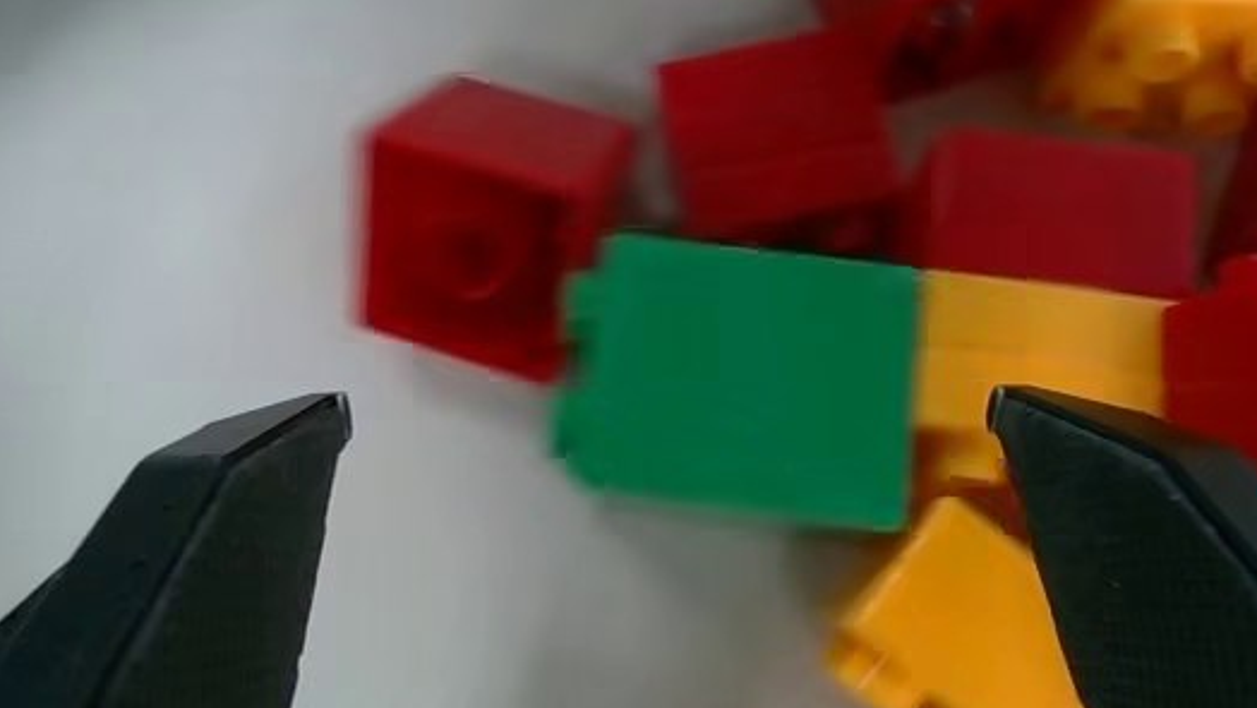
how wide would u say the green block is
About 40 millimetres across.

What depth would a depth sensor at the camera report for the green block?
112 millimetres, roughly.

